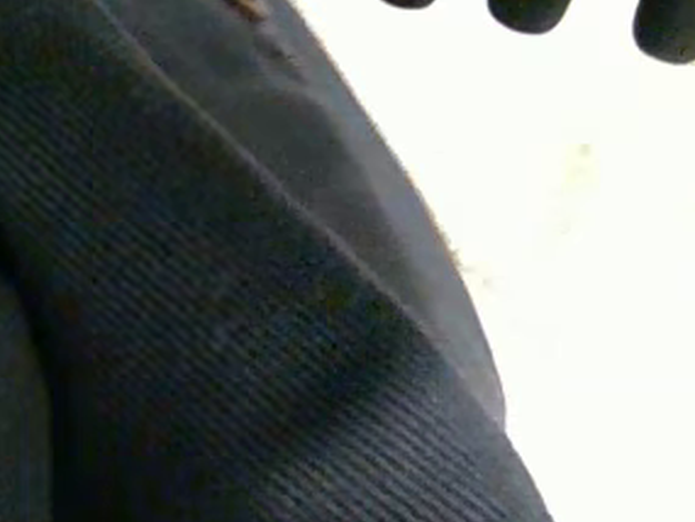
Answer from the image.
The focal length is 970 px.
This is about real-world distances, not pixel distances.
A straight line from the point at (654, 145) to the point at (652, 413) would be 17.9 centimeters long.
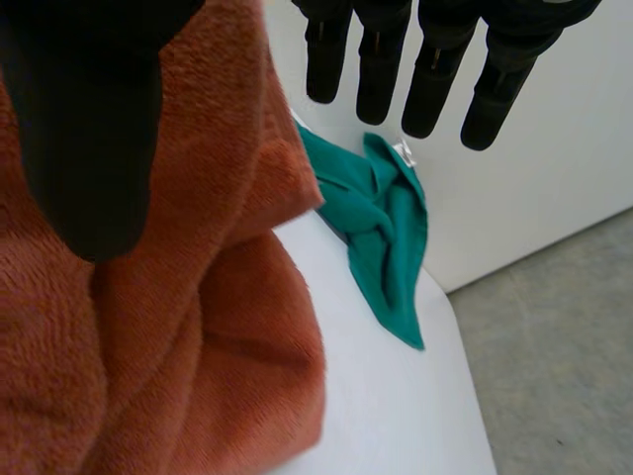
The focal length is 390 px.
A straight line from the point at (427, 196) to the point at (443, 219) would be 6.5 centimeters long.
